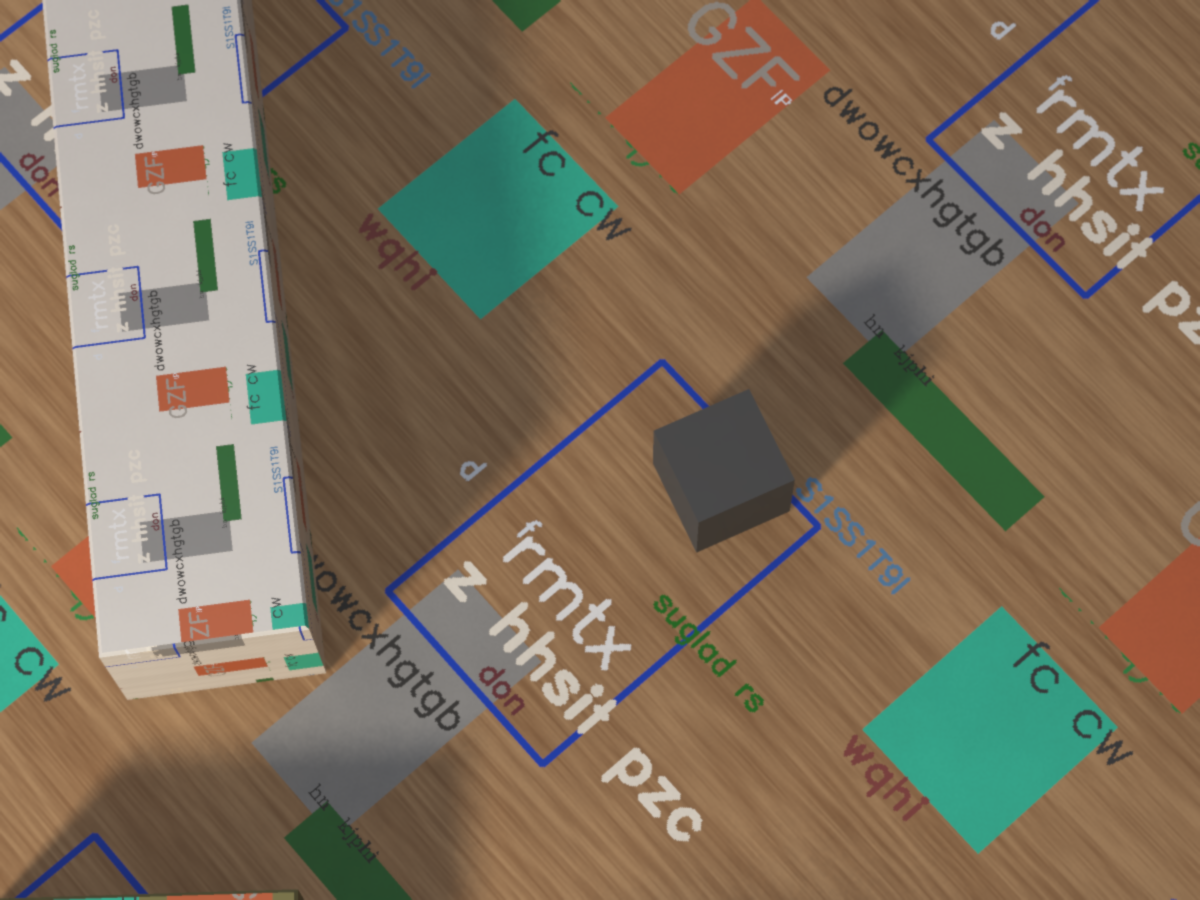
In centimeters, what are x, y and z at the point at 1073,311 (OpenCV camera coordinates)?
(11.8, -3.4, 75.4)

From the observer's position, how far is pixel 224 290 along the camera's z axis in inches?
28.08

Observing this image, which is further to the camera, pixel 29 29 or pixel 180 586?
pixel 29 29

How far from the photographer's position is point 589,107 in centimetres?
77.3

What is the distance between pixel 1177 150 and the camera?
0.767m

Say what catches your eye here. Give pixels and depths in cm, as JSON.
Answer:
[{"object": "cube", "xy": [722, 470], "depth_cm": 71.5}]

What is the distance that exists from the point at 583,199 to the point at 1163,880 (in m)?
0.220

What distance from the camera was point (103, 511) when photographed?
0.696m

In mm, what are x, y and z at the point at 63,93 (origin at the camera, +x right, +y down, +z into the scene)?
(-129, -86, 730)

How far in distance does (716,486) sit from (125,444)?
138 mm

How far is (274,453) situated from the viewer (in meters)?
0.700

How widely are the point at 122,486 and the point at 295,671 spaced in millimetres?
62

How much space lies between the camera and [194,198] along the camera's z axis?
0.721 metres

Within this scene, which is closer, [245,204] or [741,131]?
[245,204]

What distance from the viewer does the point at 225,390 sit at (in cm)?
70.5

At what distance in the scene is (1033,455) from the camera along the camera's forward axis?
742mm

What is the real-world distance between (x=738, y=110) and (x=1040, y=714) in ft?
0.565
